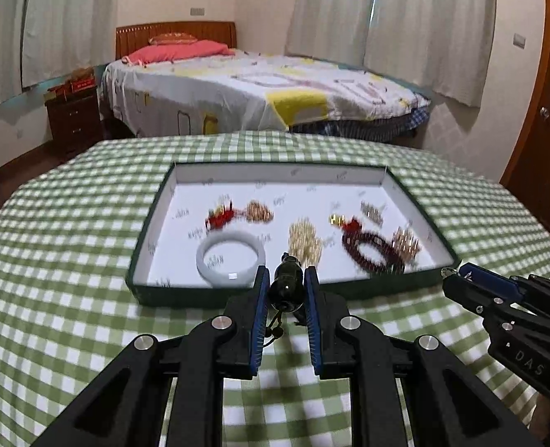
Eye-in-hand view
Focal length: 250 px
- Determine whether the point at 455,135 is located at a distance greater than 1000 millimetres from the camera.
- Yes
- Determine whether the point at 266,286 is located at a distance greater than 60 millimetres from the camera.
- Yes
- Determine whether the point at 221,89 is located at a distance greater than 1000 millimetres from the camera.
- No
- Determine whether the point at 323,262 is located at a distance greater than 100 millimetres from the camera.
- Yes
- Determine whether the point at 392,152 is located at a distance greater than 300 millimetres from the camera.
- Yes
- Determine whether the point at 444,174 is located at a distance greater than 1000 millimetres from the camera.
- No
